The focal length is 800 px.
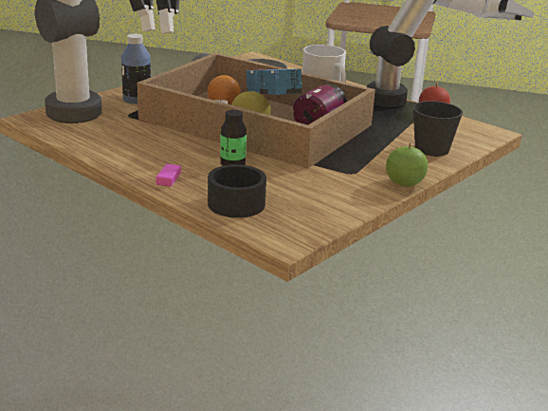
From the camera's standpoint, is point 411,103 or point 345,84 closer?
point 345,84

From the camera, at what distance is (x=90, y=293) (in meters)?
2.29

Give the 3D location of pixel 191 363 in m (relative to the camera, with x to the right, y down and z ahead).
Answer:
(-0.208, 0.400, 2.034)

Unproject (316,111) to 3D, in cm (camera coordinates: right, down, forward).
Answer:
(7.9, -17.7, 150.2)

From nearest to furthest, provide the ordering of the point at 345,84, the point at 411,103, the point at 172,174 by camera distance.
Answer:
1. the point at 172,174
2. the point at 345,84
3. the point at 411,103

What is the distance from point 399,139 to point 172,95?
441 millimetres

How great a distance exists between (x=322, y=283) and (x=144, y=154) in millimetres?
1094

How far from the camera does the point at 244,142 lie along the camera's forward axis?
4.494 feet

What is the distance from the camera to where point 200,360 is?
2.04 m

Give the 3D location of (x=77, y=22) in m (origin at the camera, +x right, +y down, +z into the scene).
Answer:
(-0.358, -0.333, 1.456)

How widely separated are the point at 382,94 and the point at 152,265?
41.76 inches

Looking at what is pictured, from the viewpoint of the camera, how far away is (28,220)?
2.65 meters

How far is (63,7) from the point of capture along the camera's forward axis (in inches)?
56.62

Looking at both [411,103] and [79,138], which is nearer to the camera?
[79,138]

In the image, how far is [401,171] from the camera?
1311mm

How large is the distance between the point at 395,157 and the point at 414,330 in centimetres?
99.4

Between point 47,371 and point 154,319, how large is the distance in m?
0.33

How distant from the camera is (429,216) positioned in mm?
2805

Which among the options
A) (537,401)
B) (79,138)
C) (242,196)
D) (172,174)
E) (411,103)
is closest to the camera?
(242,196)

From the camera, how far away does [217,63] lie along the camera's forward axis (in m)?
1.72

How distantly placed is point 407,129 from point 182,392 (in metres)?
0.85

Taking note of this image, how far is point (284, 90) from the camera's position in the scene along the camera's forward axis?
1.42 metres

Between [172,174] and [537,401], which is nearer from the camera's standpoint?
[172,174]
